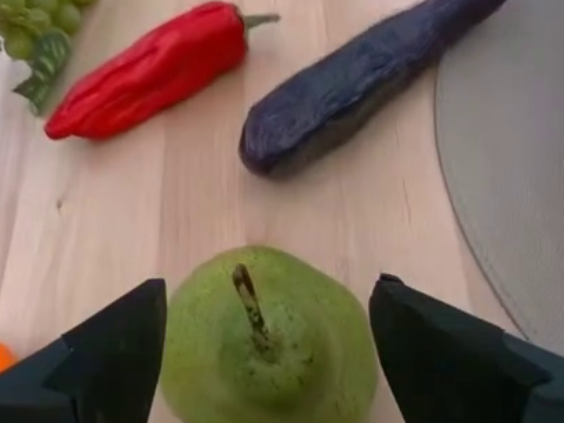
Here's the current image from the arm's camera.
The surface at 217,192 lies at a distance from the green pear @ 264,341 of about 14 cm.
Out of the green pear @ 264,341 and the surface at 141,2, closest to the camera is the green pear @ 264,341.
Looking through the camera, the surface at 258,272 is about 13 cm away.
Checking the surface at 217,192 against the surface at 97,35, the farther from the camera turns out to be the surface at 97,35.
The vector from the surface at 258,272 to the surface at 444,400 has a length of 6 cm.
